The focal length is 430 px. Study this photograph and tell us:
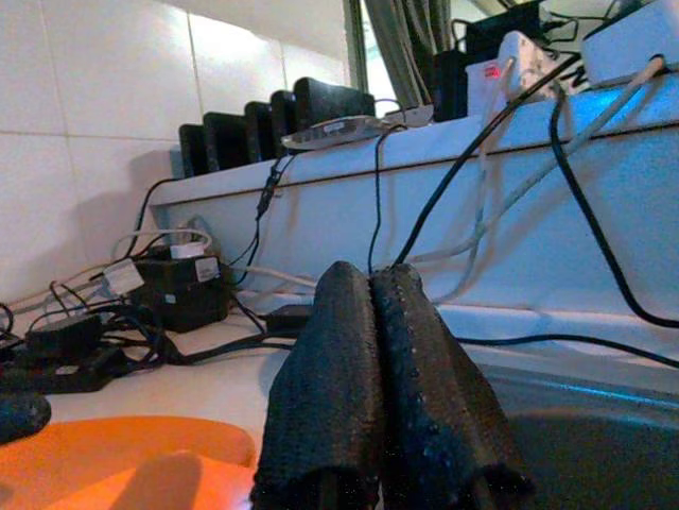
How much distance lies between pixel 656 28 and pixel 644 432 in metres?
0.288

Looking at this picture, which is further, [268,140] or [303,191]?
[268,140]

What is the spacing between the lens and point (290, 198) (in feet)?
1.965

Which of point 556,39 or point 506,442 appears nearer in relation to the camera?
point 506,442

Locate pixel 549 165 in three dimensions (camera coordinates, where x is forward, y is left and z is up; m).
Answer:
(0.351, -0.176, 0.071)

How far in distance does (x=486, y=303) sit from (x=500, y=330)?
3.4 cm

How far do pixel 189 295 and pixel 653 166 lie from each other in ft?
1.909

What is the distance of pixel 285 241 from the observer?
24.47 inches

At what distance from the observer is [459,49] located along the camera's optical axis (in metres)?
0.488

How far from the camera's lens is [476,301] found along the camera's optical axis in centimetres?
46.2

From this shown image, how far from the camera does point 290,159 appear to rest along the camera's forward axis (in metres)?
0.563

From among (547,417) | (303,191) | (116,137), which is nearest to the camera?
(547,417)

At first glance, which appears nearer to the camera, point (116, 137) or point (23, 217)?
point (23, 217)

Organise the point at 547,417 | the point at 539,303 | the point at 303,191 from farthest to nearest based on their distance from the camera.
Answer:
the point at 303,191 → the point at 539,303 → the point at 547,417

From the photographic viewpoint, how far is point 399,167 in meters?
0.477

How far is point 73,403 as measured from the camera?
0.439 m

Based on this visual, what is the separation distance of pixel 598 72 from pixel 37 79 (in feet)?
2.622

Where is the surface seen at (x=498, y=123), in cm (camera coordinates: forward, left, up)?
(37.7, -14.3, 11.4)

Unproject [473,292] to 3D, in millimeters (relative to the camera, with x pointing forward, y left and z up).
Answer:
(463, -148, -46)

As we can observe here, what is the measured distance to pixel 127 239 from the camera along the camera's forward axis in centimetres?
76.7

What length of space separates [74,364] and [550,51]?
60.9 cm

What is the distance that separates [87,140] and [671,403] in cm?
86.5

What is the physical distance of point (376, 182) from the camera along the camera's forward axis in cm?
49.2
